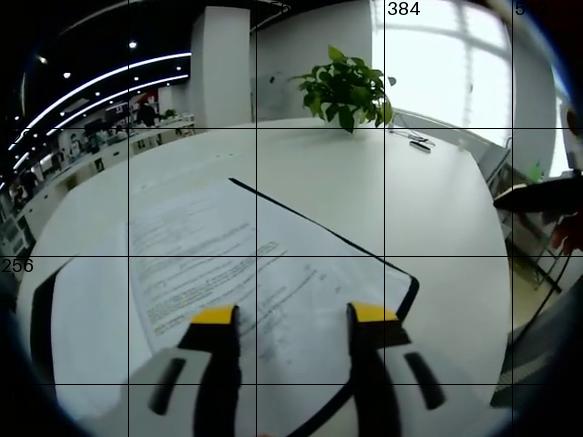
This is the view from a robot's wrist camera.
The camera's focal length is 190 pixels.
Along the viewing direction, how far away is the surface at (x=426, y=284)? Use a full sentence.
The camera sees the surface at (x=426, y=284) at a depth of 14.0 centimeters.
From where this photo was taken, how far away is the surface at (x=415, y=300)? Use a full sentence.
As far as I can tell, the surface at (x=415, y=300) is 12.8 centimeters from the camera.
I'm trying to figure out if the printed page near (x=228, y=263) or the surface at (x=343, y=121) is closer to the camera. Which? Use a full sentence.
Weighing the printed page near (x=228, y=263) against the surface at (x=343, y=121) for camera distance, the nearer is the printed page near (x=228, y=263).
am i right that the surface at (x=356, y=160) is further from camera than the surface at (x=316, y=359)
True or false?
True
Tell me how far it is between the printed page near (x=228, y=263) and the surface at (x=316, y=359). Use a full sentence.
The segment joining the printed page near (x=228, y=263) and the surface at (x=316, y=359) has a length of 10.5 centimeters.
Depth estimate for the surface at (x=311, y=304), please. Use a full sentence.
The depth of the surface at (x=311, y=304) is 12.2 centimeters.
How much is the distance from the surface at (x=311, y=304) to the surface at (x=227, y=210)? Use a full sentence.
The surface at (x=311, y=304) and the surface at (x=227, y=210) are 15.4 centimeters apart.
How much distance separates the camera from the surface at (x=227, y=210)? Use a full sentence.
The estimated depth of the surface at (x=227, y=210) from the camera is 22.4 centimeters.
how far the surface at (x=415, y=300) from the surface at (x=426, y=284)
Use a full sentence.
The surface at (x=426, y=284) lies at a distance from the surface at (x=415, y=300) of about 2.5 centimeters.
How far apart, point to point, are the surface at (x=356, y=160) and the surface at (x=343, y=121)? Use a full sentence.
The distance from the surface at (x=356, y=160) to the surface at (x=343, y=121) is 26.5 centimeters.
